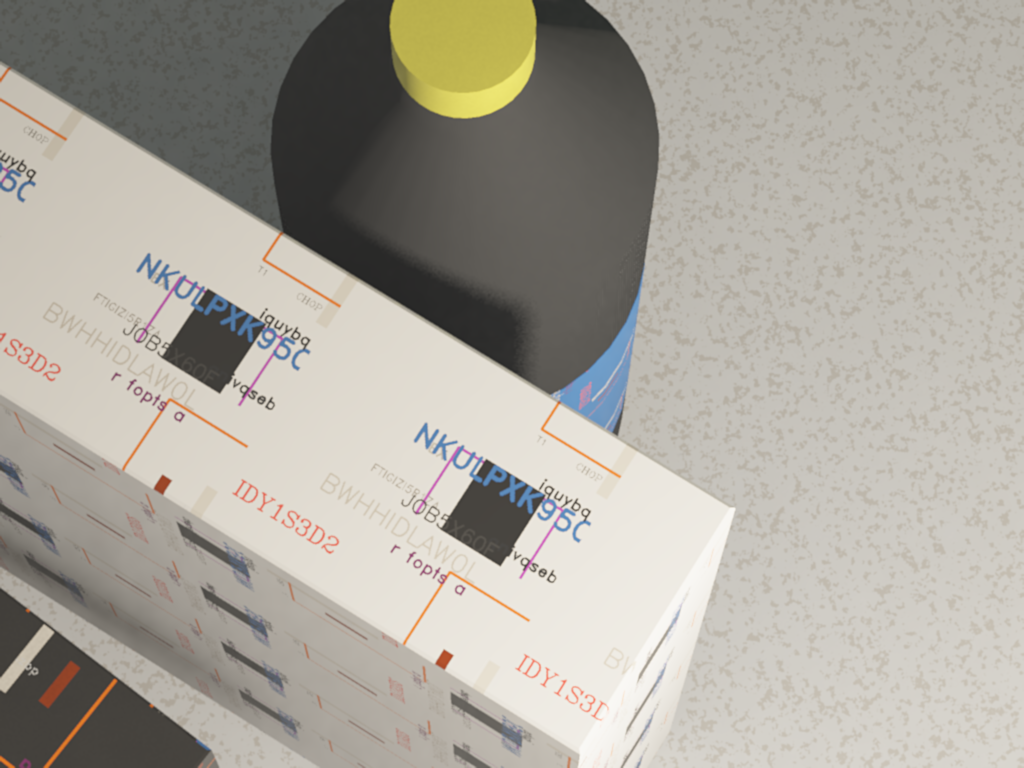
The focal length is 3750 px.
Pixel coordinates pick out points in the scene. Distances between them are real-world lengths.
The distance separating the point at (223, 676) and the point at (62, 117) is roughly 237 mm.
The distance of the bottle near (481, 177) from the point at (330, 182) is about 40 mm.
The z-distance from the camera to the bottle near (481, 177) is 801 mm.
